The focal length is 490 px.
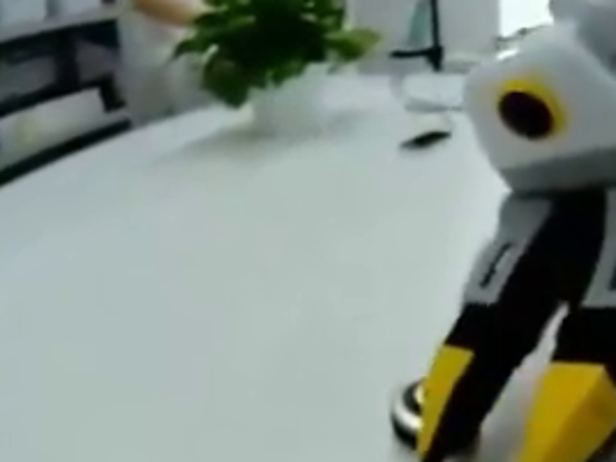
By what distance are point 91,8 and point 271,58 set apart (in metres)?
1.84

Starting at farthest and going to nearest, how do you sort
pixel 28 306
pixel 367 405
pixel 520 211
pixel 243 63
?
pixel 243 63
pixel 28 306
pixel 367 405
pixel 520 211

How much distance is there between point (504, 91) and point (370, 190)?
14.72 inches

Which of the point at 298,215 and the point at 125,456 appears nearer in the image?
the point at 125,456

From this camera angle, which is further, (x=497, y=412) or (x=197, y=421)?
(x=197, y=421)

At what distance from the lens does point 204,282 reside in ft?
1.26

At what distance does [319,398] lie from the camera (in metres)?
0.24

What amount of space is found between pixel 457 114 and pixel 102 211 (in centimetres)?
70.7

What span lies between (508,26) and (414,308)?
4.98 metres

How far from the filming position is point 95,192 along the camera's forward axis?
72.7 cm

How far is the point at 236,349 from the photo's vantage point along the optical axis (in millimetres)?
296

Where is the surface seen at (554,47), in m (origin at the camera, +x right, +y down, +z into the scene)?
(0.087, -0.072, 0.156)

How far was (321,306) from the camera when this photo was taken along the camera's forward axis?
33.0 centimetres

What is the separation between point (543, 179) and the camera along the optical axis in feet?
0.64

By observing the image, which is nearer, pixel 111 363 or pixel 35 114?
pixel 111 363

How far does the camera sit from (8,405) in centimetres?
26.7

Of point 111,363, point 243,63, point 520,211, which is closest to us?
point 520,211

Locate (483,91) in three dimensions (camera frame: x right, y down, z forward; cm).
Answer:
(6.7, -5.8, 18.2)

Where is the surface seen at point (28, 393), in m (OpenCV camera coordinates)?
(-0.191, 0.097, 0.277)

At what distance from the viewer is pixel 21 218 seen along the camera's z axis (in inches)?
26.83

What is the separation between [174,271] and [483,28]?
4985 millimetres

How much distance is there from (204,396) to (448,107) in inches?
36.70

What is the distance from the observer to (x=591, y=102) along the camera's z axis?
0.506 ft
